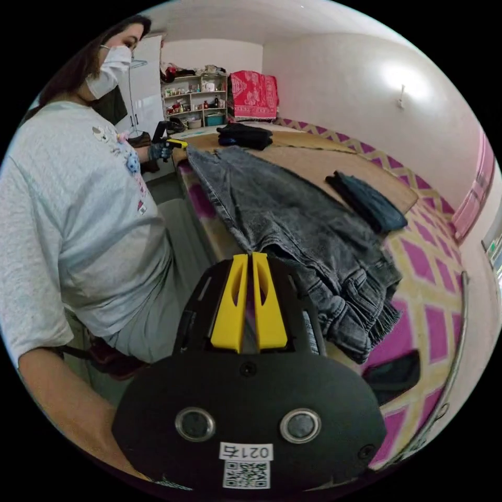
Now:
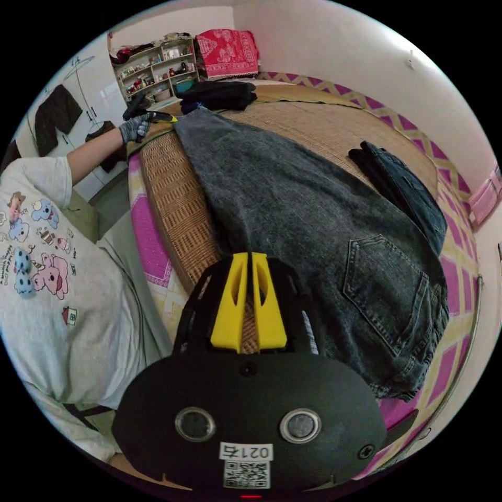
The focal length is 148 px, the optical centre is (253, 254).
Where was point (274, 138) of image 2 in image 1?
[276, 169]
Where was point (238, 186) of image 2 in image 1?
[252, 187]
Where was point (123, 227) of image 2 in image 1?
[162, 208]
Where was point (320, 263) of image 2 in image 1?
[289, 216]
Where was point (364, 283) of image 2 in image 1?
[313, 225]
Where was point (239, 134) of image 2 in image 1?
[255, 164]
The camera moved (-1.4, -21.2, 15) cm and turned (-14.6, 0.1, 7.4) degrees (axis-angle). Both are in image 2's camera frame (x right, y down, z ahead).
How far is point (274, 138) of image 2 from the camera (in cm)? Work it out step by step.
Match in image 1: (276, 169)
Lens distortion: too large to triangulate
Depth by eye ≈ 31.3 cm
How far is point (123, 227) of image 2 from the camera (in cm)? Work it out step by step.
Match in image 1: (162, 208)
Lens distortion: too large to triangulate
Depth by eye ≈ 38.9 cm
